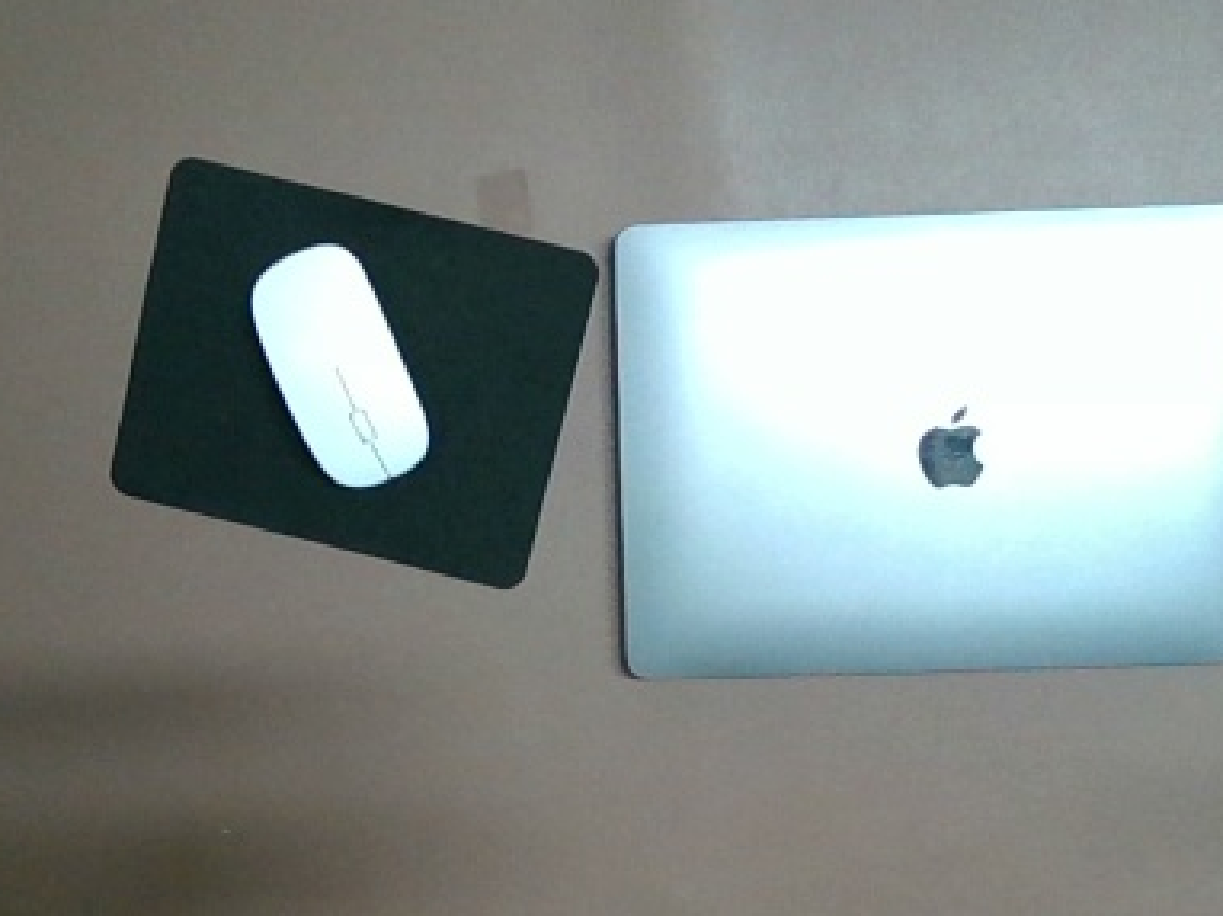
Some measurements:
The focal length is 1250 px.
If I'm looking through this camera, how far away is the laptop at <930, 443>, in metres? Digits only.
0.573
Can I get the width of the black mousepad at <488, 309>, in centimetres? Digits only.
20.5
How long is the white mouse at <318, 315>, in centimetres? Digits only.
10.9
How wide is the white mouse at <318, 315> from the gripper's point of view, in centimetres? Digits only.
5.6
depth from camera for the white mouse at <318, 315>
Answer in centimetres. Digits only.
56.5
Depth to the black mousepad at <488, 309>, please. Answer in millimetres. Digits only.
582
